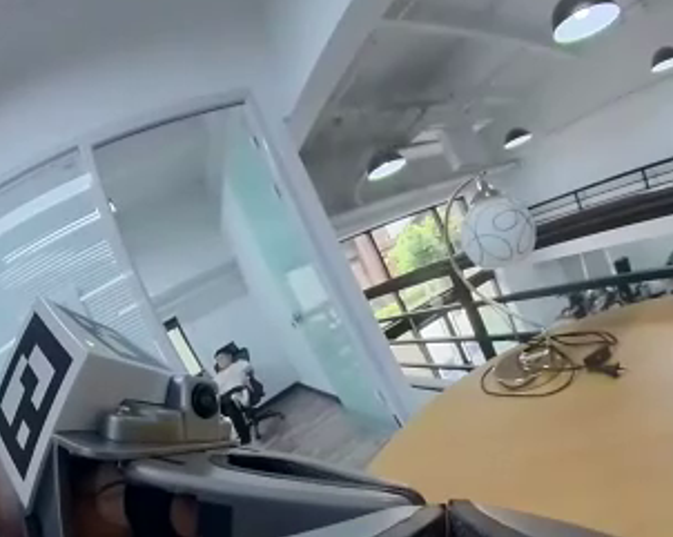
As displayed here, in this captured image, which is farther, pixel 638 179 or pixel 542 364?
pixel 638 179

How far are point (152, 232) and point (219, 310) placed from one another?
1194mm

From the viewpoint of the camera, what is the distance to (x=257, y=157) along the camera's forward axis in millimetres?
2224

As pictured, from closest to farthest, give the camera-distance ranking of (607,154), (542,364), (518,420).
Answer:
(518,420)
(542,364)
(607,154)

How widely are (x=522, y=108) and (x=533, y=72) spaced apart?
0.755 m

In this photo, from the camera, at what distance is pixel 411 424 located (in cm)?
64.3

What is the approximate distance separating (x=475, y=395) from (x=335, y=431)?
244.2cm

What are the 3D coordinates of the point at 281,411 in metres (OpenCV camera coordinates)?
(-0.715, 1.659, 3.908)

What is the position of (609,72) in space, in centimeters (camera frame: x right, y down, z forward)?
(379.6, -328.7, 383.7)

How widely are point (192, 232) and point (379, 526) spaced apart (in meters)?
4.476

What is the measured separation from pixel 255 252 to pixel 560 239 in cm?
272.4

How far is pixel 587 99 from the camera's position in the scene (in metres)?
4.262

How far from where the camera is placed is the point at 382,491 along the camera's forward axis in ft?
0.326

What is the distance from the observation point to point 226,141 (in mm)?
2652

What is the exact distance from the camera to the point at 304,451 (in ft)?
8.755

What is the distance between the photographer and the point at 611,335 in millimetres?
517

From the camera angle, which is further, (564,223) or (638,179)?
(638,179)

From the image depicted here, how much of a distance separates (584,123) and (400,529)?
6701 mm

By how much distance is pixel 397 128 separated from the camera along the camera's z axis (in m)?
5.065

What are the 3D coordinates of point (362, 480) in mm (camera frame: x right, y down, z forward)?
(6, 83, 118)

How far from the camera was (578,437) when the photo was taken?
338mm

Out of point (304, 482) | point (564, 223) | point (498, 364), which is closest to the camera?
point (304, 482)

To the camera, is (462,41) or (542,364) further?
(462,41)
